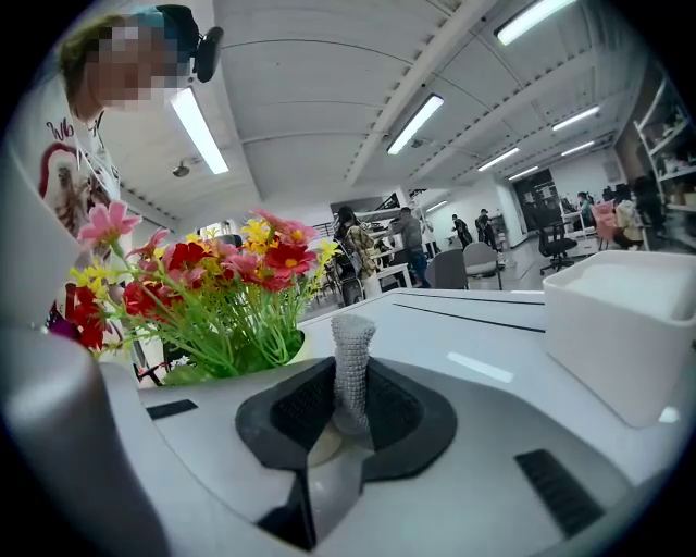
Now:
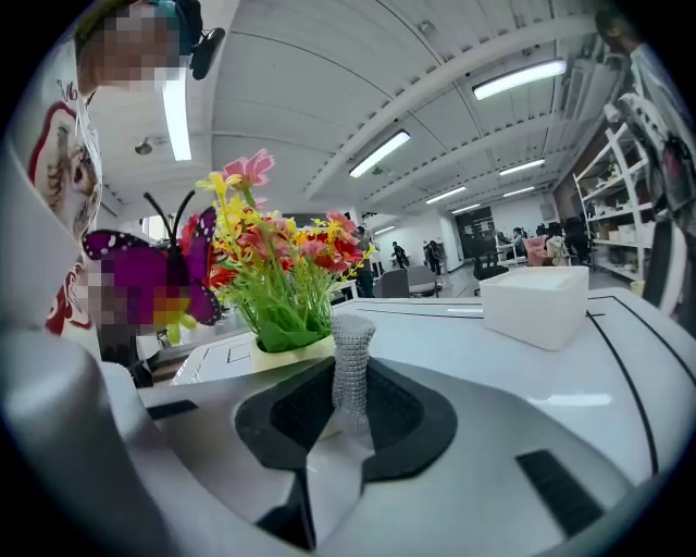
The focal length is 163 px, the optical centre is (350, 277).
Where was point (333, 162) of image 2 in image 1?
[368, 143]
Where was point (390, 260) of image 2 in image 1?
[447, 238]
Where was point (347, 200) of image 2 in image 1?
[392, 180]
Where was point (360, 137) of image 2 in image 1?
[390, 111]
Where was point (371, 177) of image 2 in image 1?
[412, 151]
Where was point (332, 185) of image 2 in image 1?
[372, 167]
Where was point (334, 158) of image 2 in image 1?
[368, 138]
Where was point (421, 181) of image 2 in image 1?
[468, 147]
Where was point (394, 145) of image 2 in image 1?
[428, 112]
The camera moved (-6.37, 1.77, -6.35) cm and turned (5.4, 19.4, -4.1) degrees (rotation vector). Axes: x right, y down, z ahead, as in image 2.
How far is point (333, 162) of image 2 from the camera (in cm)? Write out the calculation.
In image 1: (368, 143)
Lens distortion: too large to triangulate
Depth ≈ 257.4 cm
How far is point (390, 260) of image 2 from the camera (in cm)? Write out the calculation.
In image 1: (447, 238)
Lens distortion: too large to triangulate
Depth ≈ 488.9 cm
